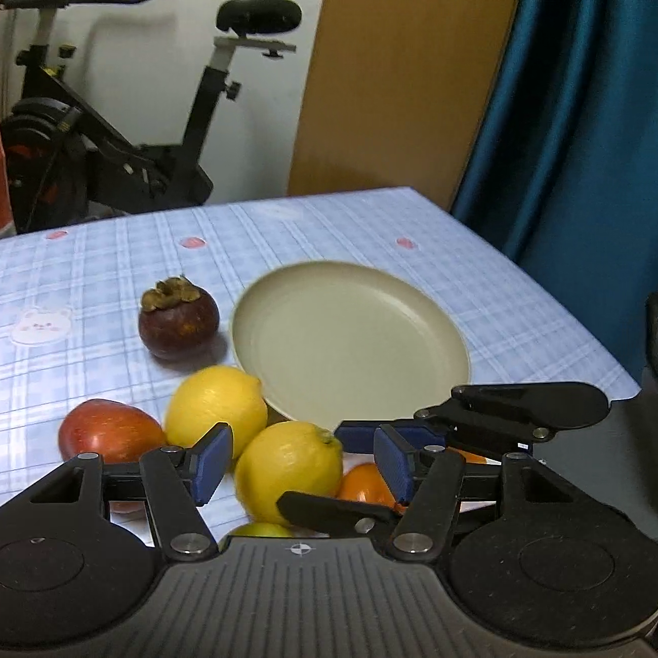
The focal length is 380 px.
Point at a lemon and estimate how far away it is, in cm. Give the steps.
Pixel: (219, 394)
Opposite edges: (171, 398), (266, 420)
Size in the image = √((266 − 171)² + (420 − 398)²) = 98 px
True size ≈ 5.6 cm
Depth = focal length × true size ÷ size in the image = 380 × 5.6 ÷ 98 = 21.7 cm
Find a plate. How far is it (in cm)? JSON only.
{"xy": [340, 341], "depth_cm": 31.4}
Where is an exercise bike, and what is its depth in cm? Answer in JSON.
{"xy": [68, 158], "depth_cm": 85.8}
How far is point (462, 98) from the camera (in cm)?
50.8
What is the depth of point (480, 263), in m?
0.47
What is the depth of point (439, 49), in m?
0.45
